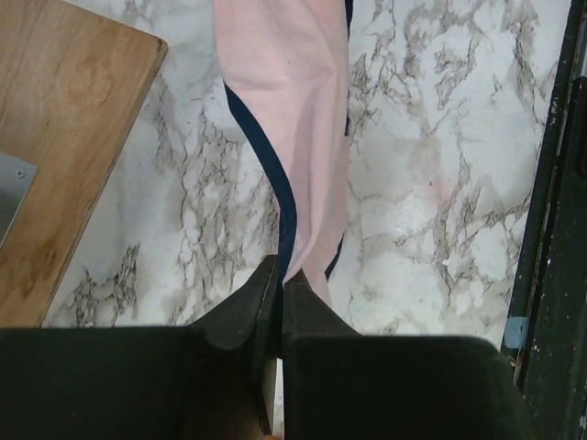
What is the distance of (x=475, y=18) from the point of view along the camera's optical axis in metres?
0.391

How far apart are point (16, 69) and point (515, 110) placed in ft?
1.708

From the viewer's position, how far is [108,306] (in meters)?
0.350

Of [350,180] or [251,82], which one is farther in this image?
[350,180]

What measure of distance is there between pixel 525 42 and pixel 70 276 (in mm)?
538

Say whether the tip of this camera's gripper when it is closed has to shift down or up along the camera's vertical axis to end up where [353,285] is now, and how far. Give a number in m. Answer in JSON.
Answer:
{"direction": "down", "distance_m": 0.042}

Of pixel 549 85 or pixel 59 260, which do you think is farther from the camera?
pixel 549 85

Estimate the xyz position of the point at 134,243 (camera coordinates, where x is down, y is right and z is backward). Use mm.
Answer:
(19, -161, -357)

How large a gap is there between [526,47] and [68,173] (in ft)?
1.637

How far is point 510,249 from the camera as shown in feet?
1.199

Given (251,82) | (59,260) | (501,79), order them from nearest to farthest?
(251,82)
(59,260)
(501,79)

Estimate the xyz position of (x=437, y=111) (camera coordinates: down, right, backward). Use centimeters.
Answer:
(-12.0, 15.0, -37.9)

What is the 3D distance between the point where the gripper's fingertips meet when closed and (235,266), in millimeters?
216

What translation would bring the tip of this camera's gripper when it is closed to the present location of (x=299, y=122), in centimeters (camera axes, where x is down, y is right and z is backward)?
(-6.3, 0.8, -0.6)

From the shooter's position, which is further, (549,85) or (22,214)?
(549,85)

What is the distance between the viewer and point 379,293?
35.7cm

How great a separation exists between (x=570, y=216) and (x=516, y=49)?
0.190 m

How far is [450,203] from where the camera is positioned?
36.9cm

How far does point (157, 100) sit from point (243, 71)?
0.248 meters

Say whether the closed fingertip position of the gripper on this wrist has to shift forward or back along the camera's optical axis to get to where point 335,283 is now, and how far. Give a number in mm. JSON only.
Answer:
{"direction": "forward", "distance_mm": 208}

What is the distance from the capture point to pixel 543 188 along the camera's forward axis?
1.232 feet

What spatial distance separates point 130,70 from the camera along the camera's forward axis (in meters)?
0.363

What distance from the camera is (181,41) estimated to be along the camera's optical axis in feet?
1.247

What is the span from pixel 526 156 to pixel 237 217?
0.310m

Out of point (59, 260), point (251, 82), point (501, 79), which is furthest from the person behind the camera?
point (501, 79)

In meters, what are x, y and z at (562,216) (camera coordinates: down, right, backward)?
(-0.008, 0.280, -0.372)

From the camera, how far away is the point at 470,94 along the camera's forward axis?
38.2 cm
